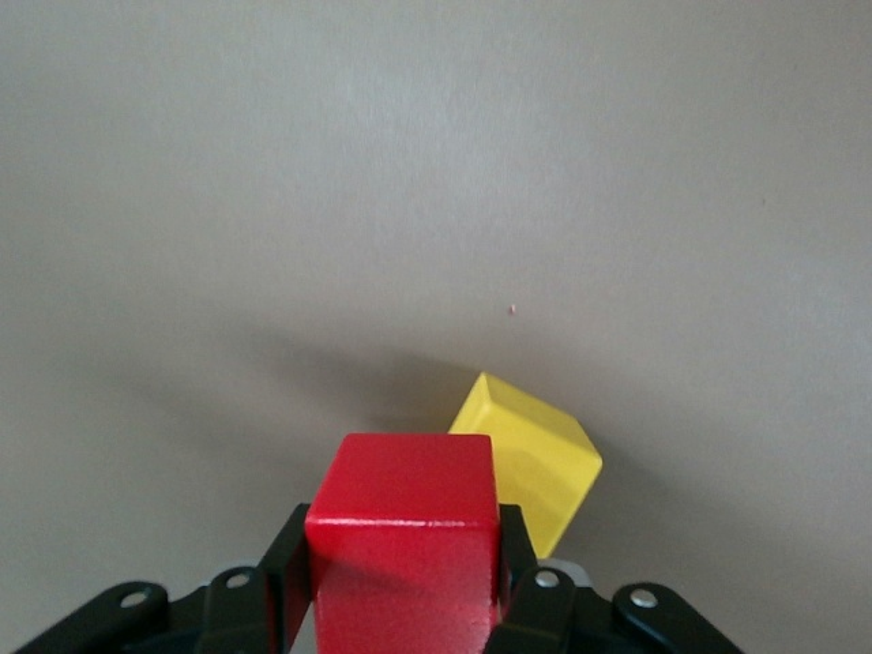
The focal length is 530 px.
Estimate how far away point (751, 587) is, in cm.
25.0
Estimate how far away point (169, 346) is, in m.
0.241
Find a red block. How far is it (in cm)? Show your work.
Pixel: (403, 517)
Edge pixels: (309, 544), (497, 544)
Span in pixels = 497 - 309 = 188 px
Actual span ≈ 4.9 cm
Depth = focal length × actual span / span in pixels = 530 × 4.9 / 188 = 13.8 cm
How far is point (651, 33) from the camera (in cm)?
21.2
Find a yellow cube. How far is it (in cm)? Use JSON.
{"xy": [547, 459], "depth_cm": 19.0}
